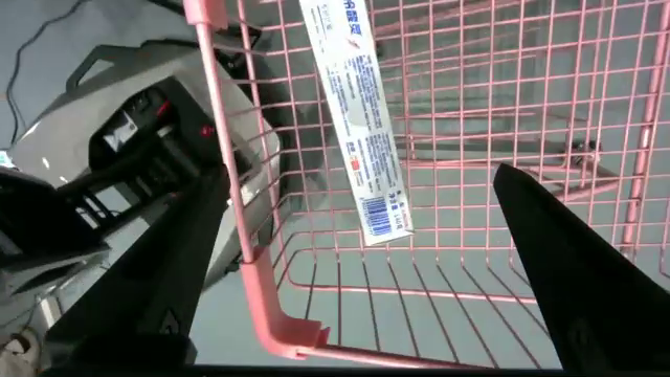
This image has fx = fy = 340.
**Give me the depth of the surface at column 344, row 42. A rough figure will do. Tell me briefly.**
0.23 metres.

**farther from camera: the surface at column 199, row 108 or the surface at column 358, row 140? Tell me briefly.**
The surface at column 199, row 108 is the farther one.

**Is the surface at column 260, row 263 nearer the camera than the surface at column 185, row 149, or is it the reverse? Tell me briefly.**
The surface at column 260, row 263 is nearer.

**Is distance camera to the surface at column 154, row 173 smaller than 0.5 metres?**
No.

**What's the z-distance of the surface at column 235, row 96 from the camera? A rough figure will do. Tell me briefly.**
Around 0.71 metres.

